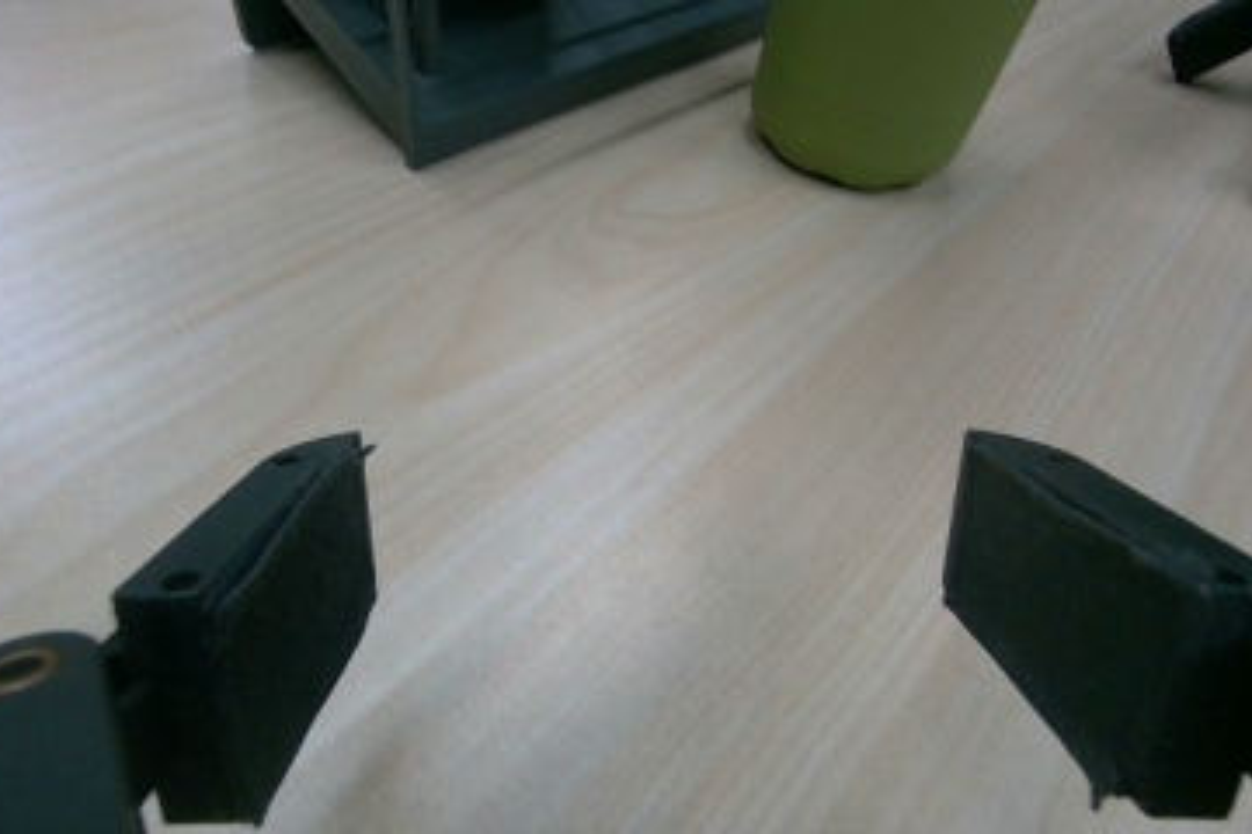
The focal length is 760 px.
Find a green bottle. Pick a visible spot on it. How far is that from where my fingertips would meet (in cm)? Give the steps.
Where the fingertips would meet: at (666, 467), depth ≈ 11.4 cm
Green bottle: at (881, 67), depth ≈ 20.7 cm
Ahead = object depth − fingertip depth = 20.7 − 11.4 = 9.3 cm
Right of the fingertips ≈ 6.7 cm
Down from the fingertips ≈ -10.4 cm
Distance = √(ahead² + right² + down²) = √(9.3² + 6.7² + (-10.4)²) = 15.5 cm
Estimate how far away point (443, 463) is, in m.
0.151
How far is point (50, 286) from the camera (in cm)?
17.0
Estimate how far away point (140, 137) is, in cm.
21.3
